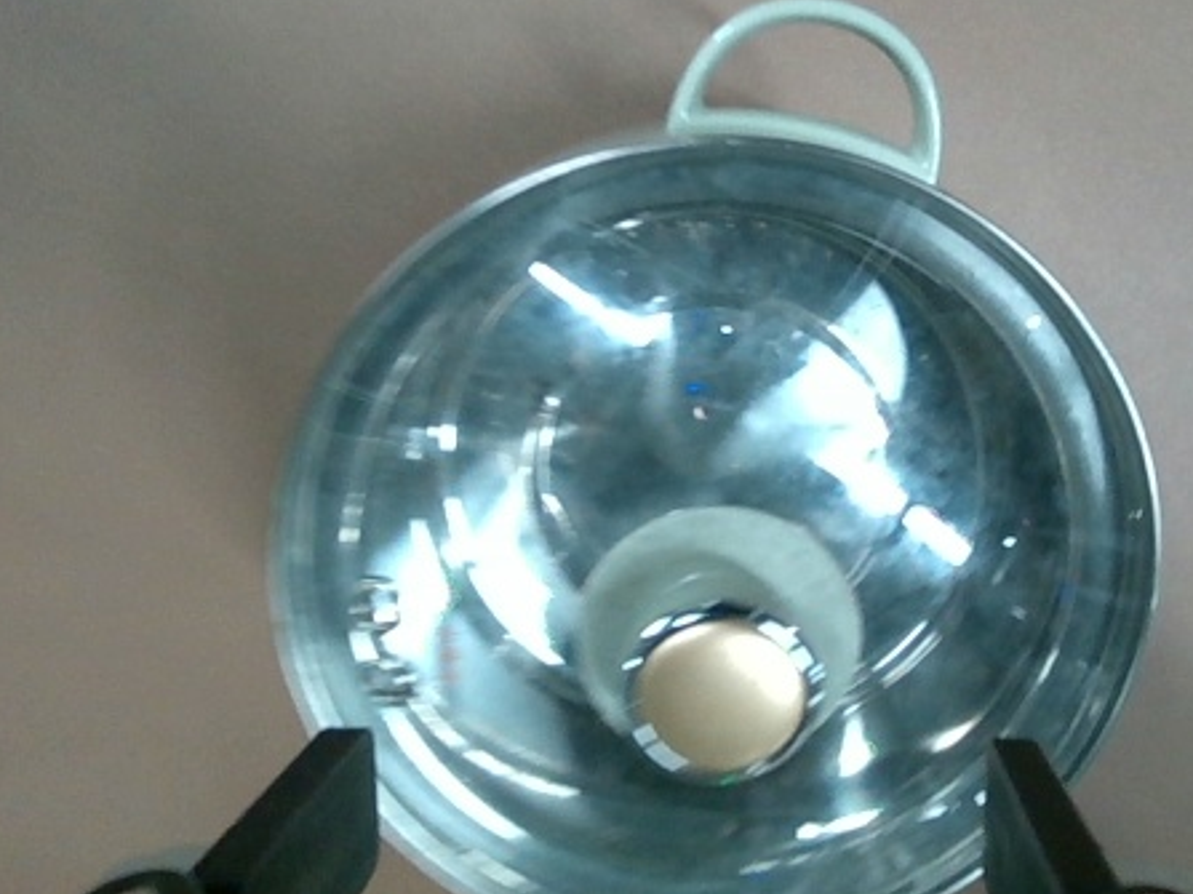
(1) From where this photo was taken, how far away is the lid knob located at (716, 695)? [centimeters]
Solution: 21.9 cm.
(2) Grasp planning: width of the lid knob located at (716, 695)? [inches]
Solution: 1.4 in.
